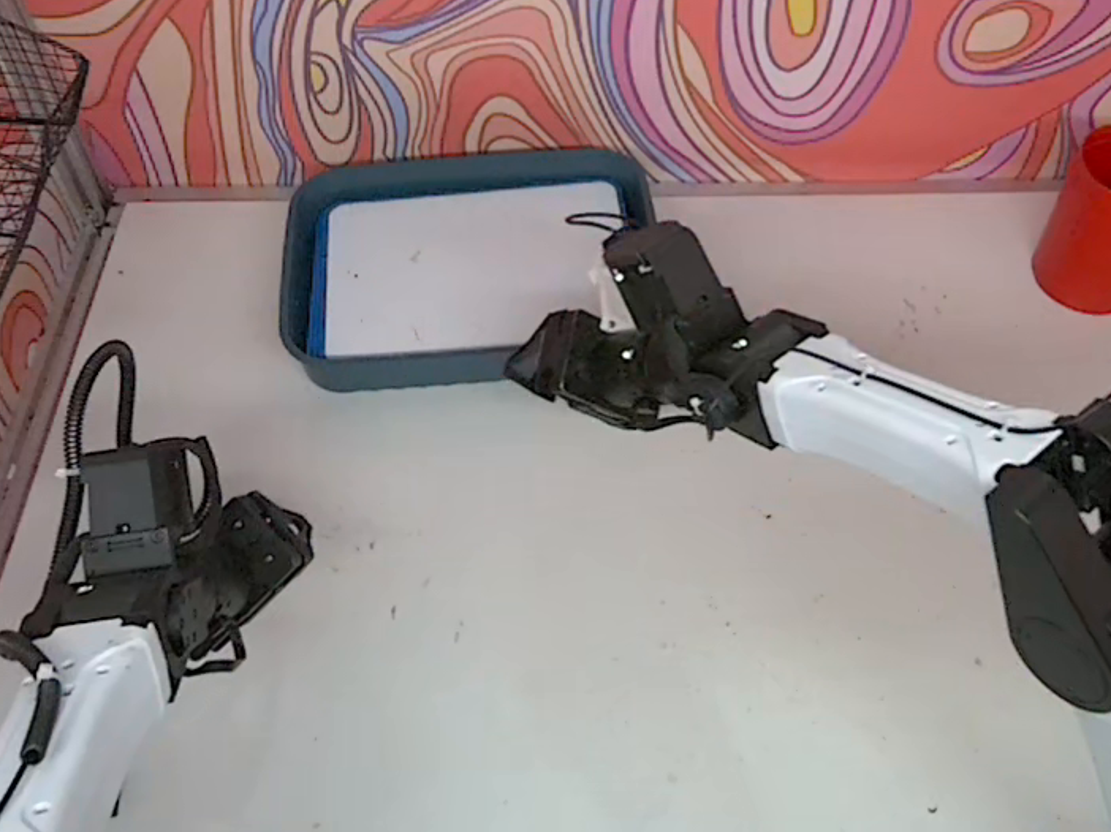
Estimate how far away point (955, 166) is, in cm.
125.1
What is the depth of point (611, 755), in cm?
86.8
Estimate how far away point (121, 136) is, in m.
1.209
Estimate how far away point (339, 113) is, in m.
1.192
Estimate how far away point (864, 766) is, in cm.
86.0
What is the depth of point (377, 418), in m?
1.104
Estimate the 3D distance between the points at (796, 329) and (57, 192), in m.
0.848
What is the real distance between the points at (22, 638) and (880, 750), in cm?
59.7
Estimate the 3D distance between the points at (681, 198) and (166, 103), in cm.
53.8
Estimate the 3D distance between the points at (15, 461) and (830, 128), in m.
0.861
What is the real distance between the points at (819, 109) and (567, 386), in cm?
51.0
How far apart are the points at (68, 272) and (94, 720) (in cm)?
79.7
